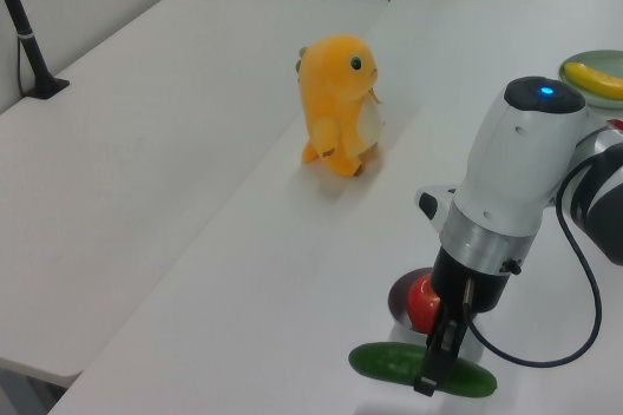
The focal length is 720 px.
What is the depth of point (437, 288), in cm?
71.2
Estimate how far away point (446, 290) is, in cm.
70.2
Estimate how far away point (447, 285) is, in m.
0.700
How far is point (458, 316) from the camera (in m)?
0.706
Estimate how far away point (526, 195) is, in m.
0.633
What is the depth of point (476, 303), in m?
0.698
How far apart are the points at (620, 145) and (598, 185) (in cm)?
4.6
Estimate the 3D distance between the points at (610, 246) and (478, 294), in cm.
13.4
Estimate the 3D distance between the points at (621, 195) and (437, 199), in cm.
17.8
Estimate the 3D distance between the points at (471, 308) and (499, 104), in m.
0.205
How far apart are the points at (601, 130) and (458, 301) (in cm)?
21.3
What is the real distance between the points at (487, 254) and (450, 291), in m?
0.064
